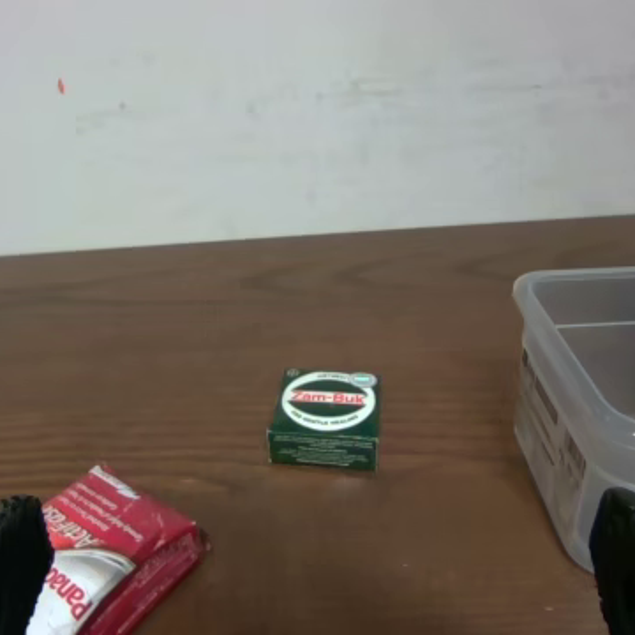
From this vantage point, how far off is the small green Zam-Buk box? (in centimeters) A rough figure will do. 32 centimetres
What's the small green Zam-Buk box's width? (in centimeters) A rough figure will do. 6 centimetres
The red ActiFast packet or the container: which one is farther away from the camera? the container
